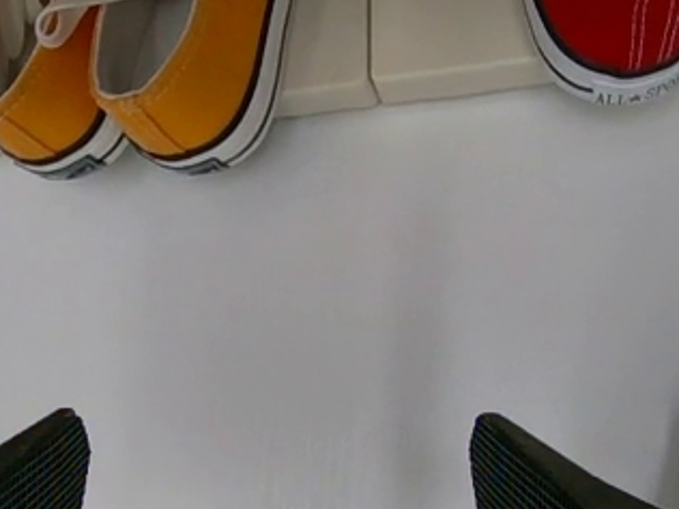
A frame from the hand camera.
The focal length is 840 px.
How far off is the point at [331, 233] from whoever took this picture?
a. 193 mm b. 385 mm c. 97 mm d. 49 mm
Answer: b
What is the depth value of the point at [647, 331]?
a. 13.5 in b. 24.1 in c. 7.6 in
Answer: a
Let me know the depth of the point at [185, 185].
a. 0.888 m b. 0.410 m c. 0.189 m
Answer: b
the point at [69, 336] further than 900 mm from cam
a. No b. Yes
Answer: a
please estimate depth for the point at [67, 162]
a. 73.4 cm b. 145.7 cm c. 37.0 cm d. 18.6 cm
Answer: c
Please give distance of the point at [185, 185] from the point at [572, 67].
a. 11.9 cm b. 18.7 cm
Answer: b
